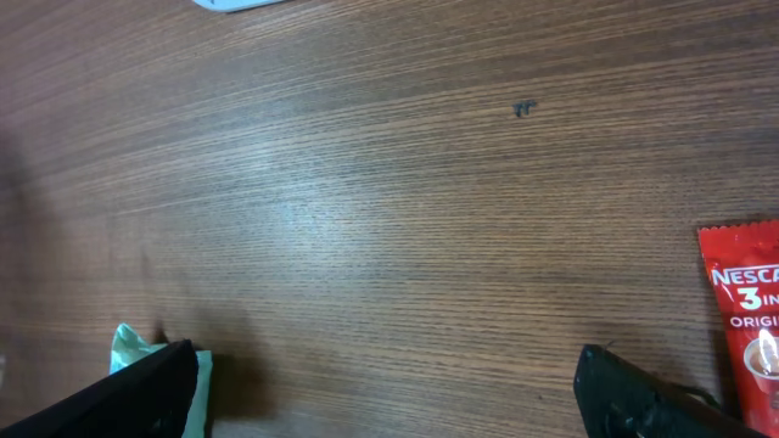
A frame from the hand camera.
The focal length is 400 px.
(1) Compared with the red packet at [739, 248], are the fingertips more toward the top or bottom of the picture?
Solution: bottom
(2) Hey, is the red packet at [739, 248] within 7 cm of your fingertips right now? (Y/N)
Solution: N
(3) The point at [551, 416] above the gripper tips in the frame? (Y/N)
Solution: N
